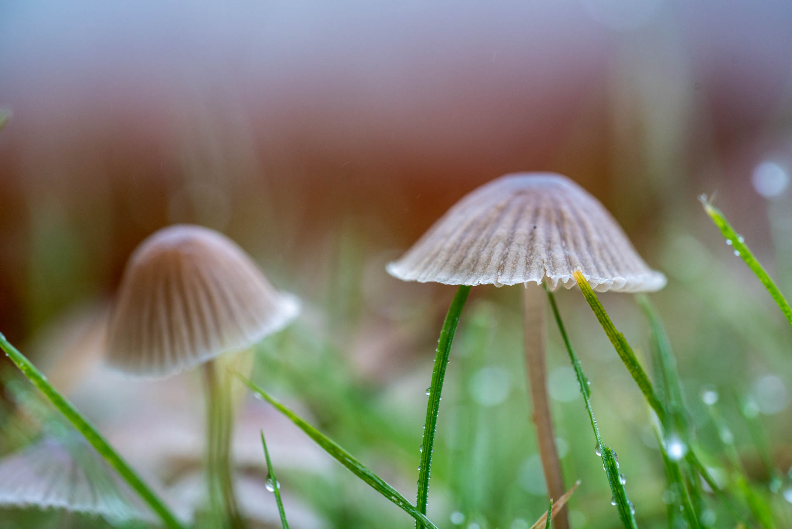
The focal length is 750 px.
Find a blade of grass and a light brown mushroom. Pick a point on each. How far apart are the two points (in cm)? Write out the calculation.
Blade of grass: at (640, 377), depth ≈ 5.4 cm
Light brown mushroom: at (190, 304), depth ≈ 7.2 cm
Offset in the image plane ≈ 3.8 cm
Depth offset = 7.2 - 5.4 = 1.8 cm
Total distance = √(offset in the image plane² + depth offset²) = √(3.8² + 1.8²) = 4.2 cm
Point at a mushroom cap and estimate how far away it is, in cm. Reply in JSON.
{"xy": [527, 239], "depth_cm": 5.6}
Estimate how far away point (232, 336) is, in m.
0.072
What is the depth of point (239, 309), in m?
0.074
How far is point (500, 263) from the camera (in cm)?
5.4
